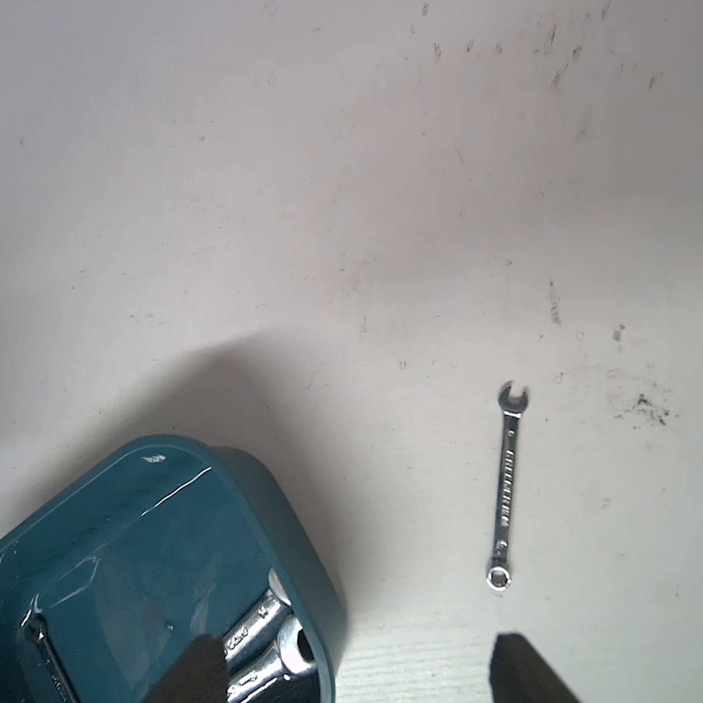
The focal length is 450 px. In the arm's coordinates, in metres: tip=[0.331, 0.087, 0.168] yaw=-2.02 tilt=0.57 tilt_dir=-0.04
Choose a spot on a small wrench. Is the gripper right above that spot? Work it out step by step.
Small wrench: pixel (511, 407)
Where the gripper would land: (429, 512)
Gap right in the image ≈ 0.044 m
Gap up in the image ≈ 0.054 m
Image right, in the arm's axes = (cos(yaw), sin(yaw)) = (cos(-2.02), sin(-2.02)) = (-0.434, -0.901)
Image up, in the arm's axes = (-sin(yaw), cos(yaw)) = (0.901, -0.434)
Move = gap right × image right + gap up × image up = 0.044 × (-0.434, -0.901) + 0.054 × (0.901, -0.434) = (0.030, -0.063) m
New position = tip + move = (0.331, 0.087) + (0.030, -0.063) = (0.361, 0.024) m
Length of the move = √(0.030² + (-0.063)²) = 0.070 m
Lined up (within 0.02 m)? 0.070 ≥ 0.02, so no
